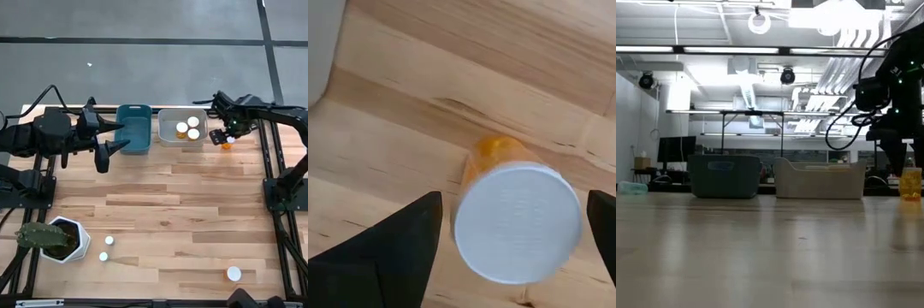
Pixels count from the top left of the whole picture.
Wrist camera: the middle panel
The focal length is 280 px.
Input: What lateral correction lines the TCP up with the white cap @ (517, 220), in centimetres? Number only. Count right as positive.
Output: -0.2
